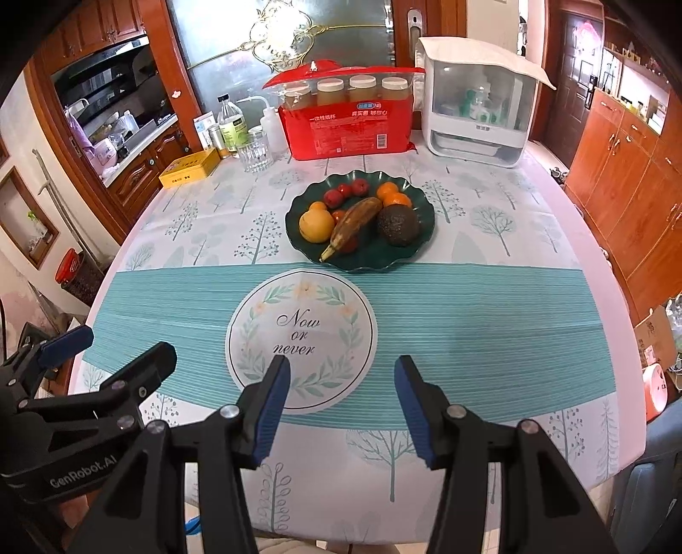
- depth of the spot at (269,478): 23.2cm
- range to the spot at (159,245): 47.0cm
- estimated 3D distance, the spot at (250,154) to the spot at (269,478): 64.3cm
- the spot at (324,329) distance from viewpoint: 32.8cm
